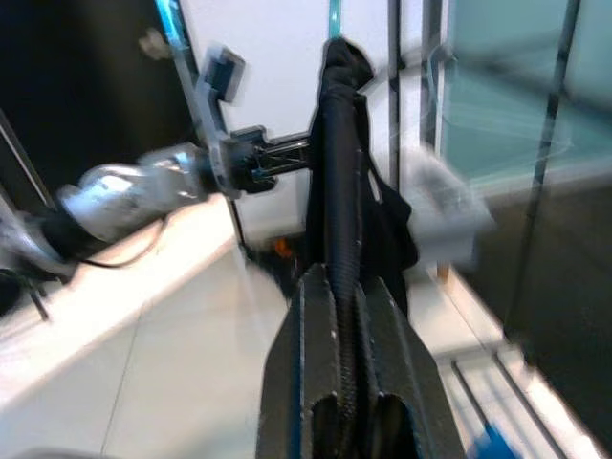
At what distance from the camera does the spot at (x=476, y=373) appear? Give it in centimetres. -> about 94.2 cm
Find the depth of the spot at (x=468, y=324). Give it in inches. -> about 44.0 in
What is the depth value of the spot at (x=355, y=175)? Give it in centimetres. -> about 12.3 cm
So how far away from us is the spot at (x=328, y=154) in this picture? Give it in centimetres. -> about 13.1 cm
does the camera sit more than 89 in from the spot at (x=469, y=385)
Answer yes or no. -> no
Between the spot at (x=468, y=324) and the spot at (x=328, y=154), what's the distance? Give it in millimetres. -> about 1137 mm
